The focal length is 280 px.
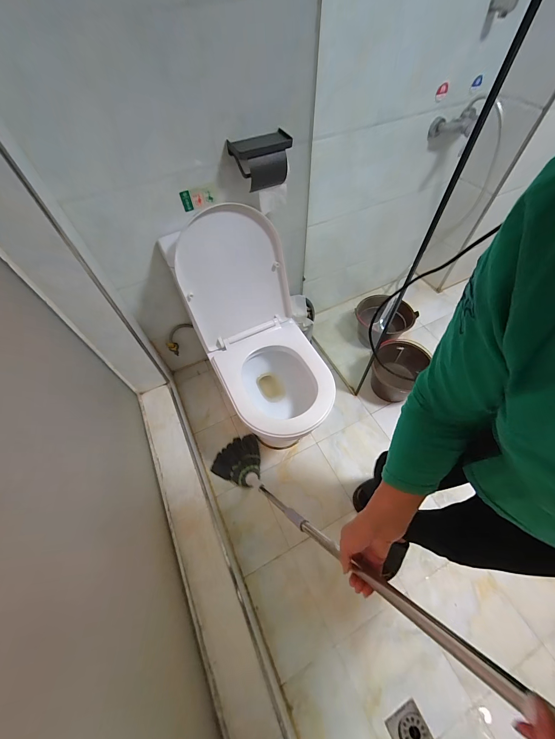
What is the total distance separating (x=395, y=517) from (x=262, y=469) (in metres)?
0.802

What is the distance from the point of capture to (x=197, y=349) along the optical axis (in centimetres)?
139.6

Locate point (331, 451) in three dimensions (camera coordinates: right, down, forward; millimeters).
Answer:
(236, 361, 1231)

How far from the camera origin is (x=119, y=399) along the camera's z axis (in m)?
1.044

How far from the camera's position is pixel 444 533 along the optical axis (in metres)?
0.801

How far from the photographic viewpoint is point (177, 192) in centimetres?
84.2

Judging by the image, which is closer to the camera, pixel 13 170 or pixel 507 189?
pixel 13 170

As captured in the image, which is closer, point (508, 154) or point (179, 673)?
point (179, 673)

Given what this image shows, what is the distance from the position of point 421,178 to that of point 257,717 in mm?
1926

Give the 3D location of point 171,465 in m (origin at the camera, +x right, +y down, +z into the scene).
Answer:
(-0.412, 0.375, 1.094)

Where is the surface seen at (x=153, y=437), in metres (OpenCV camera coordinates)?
(-0.516, 0.283, 1.163)

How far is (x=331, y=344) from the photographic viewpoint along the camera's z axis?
1.513 metres

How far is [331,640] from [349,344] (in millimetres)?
1195

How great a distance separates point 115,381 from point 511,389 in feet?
3.719

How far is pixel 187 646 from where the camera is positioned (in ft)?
2.647

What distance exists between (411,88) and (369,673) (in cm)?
188.5

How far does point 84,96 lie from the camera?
0.663 meters

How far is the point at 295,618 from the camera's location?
954mm

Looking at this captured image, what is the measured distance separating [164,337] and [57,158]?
66.1 cm

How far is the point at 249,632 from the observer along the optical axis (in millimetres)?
896

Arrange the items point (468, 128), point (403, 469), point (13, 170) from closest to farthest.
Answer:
point (403, 469) < point (13, 170) < point (468, 128)

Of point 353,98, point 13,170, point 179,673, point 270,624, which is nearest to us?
point 13,170

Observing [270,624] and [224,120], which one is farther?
[270,624]
